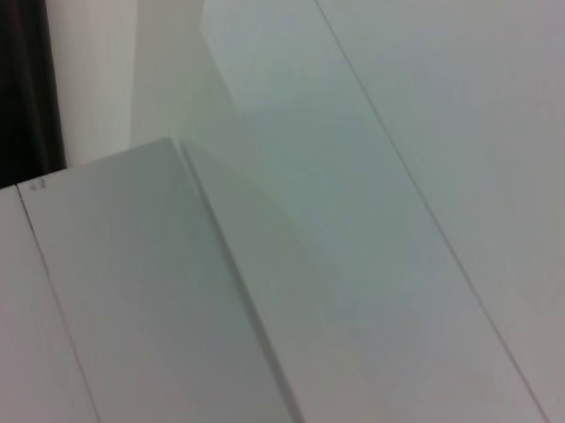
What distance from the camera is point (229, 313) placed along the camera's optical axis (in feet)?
4.555

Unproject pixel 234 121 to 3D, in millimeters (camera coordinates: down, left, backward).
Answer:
(-159, 85, -1182)

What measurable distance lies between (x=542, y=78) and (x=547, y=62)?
14mm

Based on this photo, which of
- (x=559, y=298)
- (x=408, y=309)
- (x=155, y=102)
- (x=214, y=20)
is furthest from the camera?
(x=155, y=102)

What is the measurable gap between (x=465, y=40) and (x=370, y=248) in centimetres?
33.4

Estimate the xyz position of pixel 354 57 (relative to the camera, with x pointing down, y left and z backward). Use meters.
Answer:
(-0.179, -0.083, -0.776)

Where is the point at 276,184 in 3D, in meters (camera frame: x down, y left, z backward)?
(-0.043, 0.010, -1.085)

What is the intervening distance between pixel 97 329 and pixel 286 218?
51.4 centimetres

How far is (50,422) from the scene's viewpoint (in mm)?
1299

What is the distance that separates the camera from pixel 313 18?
32.94 inches

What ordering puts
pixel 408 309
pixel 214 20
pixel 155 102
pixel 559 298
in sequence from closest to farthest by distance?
pixel 559 298 < pixel 408 309 < pixel 214 20 < pixel 155 102

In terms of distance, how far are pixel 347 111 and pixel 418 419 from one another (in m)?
0.403

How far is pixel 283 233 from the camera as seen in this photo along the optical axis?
111.7cm

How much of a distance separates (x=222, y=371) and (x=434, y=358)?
2.118 ft

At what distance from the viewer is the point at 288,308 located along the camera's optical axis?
119.3cm

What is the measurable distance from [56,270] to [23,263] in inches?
2.57

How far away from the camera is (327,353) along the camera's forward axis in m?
1.088

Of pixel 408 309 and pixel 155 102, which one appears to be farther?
pixel 155 102

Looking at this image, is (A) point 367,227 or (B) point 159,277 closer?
(A) point 367,227

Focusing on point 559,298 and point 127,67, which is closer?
point 559,298

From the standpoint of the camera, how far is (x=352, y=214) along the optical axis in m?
0.881

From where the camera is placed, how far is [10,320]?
134.9 cm

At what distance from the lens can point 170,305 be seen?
4.543 ft
